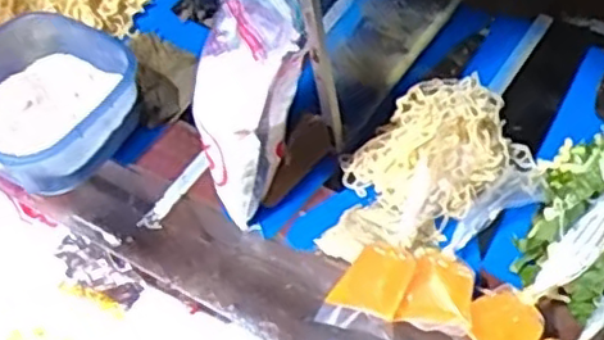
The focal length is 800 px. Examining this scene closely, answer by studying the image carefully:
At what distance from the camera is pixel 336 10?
667 mm

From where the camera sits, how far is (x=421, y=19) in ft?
2.110

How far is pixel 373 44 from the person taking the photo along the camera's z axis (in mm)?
636

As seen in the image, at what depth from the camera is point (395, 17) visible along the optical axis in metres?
0.665

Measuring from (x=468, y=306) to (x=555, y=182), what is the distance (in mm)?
108

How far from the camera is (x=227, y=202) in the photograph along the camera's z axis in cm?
53.1

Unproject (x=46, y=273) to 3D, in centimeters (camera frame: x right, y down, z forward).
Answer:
(-21.3, 8.9, 69.8)

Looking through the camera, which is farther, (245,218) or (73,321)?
(73,321)

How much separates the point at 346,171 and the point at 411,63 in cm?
11.9

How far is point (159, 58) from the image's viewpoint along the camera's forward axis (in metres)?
0.661

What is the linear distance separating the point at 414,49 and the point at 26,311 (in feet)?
1.246

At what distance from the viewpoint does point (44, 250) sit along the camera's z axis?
71.2cm

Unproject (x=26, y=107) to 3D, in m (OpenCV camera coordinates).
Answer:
(-0.200, -0.044, 0.617)

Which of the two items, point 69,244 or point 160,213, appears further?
point 69,244

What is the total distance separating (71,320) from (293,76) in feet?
1.043

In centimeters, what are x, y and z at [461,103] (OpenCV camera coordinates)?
(10.8, -4.5, 53.8)

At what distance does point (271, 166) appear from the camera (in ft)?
1.684

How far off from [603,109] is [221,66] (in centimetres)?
27.1

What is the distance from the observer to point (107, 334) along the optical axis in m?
0.660

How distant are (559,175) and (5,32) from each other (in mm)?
411
